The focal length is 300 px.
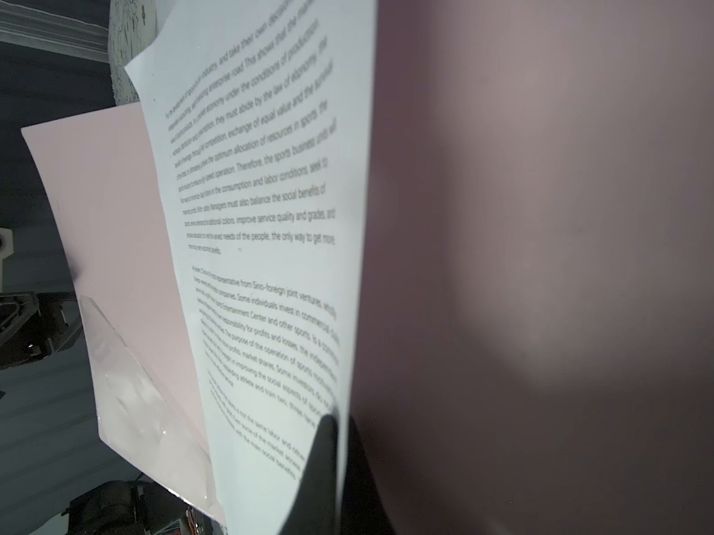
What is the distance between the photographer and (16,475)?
0.553 meters

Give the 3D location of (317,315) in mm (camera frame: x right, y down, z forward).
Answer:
(-13, 14, 95)

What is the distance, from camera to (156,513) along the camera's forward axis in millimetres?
425

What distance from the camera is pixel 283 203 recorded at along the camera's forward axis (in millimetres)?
92

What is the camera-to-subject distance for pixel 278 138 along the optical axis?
0.287 feet

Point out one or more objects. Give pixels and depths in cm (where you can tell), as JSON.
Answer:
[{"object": "clear corner pocket", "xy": [125, 380]}, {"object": "sheet", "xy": [259, 232], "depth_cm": 10.7}]

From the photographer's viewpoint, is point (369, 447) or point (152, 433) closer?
point (369, 447)

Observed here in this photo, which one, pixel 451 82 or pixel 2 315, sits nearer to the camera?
pixel 451 82

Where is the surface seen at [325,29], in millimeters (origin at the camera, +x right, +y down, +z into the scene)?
(-8, -52, 69)

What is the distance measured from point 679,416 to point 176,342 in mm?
257

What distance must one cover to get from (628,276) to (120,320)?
13.39 inches

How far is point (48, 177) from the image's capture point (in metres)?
0.255

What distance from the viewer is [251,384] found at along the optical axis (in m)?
0.132

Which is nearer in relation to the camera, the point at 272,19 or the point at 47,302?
the point at 272,19

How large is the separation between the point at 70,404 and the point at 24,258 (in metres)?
0.296

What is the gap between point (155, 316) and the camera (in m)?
0.231

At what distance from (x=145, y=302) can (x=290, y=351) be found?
19.4 cm

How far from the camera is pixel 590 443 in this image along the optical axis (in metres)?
0.064
